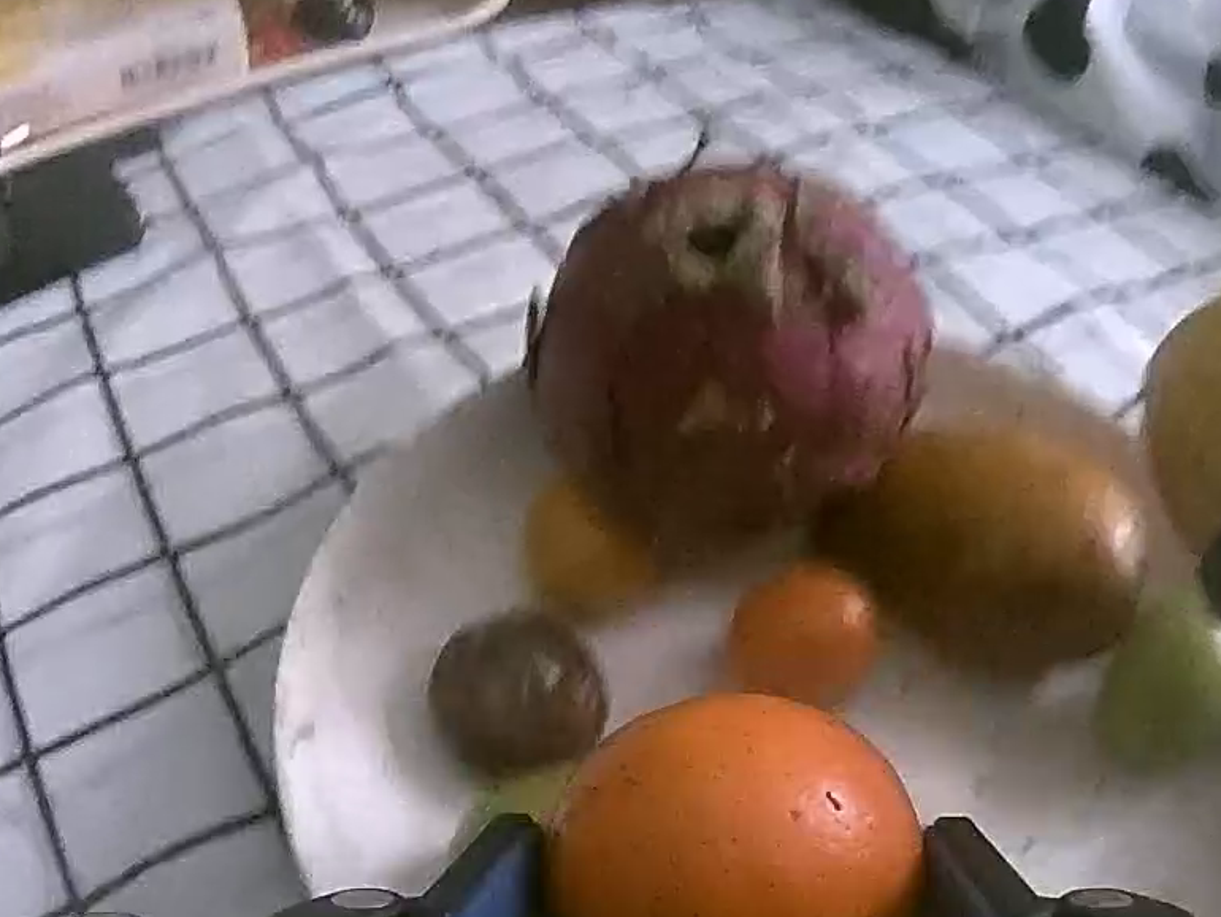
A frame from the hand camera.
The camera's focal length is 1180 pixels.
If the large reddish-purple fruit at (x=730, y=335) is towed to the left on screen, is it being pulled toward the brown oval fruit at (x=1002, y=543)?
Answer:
no
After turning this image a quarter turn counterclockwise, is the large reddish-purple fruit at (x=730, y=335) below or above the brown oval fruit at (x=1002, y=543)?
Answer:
below
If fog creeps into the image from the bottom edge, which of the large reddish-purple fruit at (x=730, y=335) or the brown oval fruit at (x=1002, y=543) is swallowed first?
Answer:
the brown oval fruit
